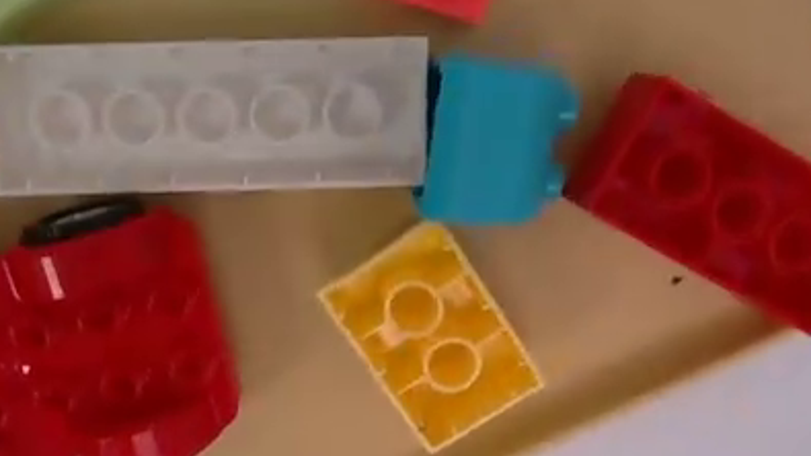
Is the 6 cm finger gap wide enough to fit the yellow block @ [432, 337]?
=> Yep.
Express, in the camera's frame, the shift needed to bring the dark red block @ [729, 200] to the location of the long white block @ [208, 116]: left/right, up/down, forward/back. (Unit: centimetres) Positive means left and up and forward.
=> 12, 2, 0
Seen in the photo, is the long white block @ [208, 116] positioned left or right of the yellow block @ [432, 337]?
=> left
Vertically in the frame, which direction is the yellow block @ [432, 337] from the long white block @ [208, 116]: down or up?
=> down
